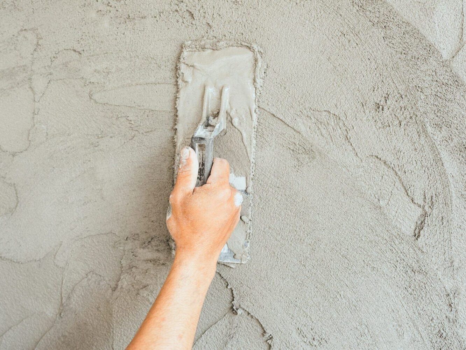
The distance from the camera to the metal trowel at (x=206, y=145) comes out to 50.0 cm.
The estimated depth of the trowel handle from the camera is 50.7 cm.
